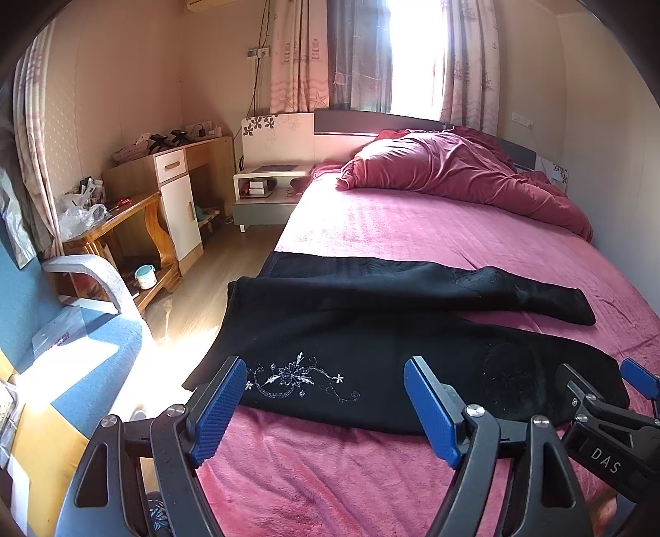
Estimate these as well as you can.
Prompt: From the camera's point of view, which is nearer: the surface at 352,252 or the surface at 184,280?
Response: surface at 352,252

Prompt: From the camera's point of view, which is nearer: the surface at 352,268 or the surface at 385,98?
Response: surface at 352,268

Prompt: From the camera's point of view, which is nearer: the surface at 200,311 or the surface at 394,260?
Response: surface at 394,260

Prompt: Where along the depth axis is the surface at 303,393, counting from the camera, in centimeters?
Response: 29.6

